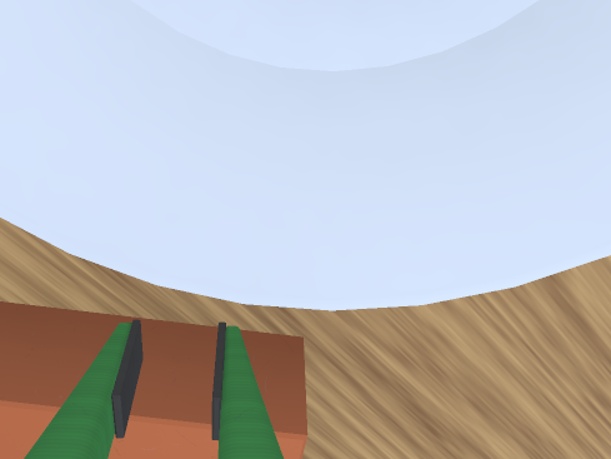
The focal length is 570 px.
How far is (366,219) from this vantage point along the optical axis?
12.1 cm

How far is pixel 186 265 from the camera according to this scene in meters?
0.118

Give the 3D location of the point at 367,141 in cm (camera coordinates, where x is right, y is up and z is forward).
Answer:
(1.3, 1.8, 11.9)

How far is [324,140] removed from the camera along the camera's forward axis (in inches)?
4.66

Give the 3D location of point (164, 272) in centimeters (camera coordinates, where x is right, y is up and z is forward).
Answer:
(-2.9, -0.9, 11.8)

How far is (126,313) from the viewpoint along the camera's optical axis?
153 millimetres

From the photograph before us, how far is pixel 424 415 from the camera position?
176mm

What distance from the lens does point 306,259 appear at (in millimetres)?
121

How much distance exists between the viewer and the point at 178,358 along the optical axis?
14.3 centimetres

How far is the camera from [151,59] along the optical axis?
0.361 feet

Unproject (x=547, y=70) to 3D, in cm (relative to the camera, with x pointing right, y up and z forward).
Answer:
(4.6, 3.1, 11.3)

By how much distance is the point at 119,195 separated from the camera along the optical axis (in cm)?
11.4
